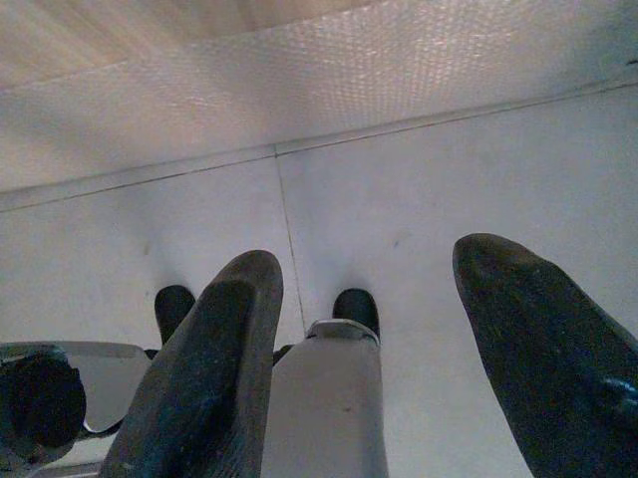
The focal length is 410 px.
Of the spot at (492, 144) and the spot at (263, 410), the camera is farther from the spot at (492, 144).
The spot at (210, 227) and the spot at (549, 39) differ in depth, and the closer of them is the spot at (549, 39).
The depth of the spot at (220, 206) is 64 centimetres.
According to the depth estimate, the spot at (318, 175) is 62 centimetres from the camera.
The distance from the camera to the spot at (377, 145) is 60 centimetres.
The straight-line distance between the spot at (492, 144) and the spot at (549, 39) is 22 centimetres.
